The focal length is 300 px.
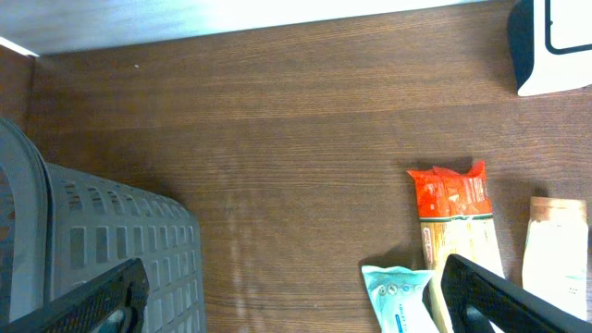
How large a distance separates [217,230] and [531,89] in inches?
18.07

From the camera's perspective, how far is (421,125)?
0.409 meters

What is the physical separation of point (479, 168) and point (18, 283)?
43.1 centimetres

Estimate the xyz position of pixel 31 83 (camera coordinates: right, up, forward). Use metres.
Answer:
(-0.485, 0.153, 0.542)

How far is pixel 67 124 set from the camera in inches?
20.25

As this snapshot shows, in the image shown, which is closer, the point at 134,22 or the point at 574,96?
the point at 574,96

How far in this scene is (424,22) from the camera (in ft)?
1.410

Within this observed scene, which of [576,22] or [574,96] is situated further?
[574,96]

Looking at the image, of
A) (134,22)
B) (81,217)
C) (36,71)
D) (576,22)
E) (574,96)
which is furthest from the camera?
(36,71)

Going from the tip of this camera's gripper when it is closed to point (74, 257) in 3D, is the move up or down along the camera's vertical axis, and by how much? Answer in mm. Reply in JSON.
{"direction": "down", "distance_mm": 27}

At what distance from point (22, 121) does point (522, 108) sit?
0.792m

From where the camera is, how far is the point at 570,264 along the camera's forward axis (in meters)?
0.327

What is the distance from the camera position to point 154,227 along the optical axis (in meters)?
0.318

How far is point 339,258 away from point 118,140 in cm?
39.8

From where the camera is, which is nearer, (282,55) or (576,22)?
(576,22)

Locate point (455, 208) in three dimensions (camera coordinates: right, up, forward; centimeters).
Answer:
(18.3, -4.8, 34.7)

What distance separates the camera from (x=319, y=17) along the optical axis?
455 millimetres

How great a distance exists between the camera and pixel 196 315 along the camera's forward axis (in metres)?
0.391

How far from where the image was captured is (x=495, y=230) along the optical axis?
1.224ft

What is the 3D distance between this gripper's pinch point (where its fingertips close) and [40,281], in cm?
16.2

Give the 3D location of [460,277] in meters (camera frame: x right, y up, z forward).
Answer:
(0.047, -0.032, 0.086)

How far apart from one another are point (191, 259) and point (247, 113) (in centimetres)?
22.3

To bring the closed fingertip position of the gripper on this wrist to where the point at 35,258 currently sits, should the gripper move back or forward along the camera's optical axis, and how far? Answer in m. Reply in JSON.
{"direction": "forward", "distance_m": 0.070}

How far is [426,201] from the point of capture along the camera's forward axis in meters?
0.365

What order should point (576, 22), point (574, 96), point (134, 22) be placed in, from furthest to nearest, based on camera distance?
1. point (134, 22)
2. point (574, 96)
3. point (576, 22)

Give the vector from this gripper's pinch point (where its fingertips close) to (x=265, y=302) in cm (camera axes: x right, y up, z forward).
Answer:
(-4.3, -15.1, 31.4)

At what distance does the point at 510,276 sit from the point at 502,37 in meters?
0.315
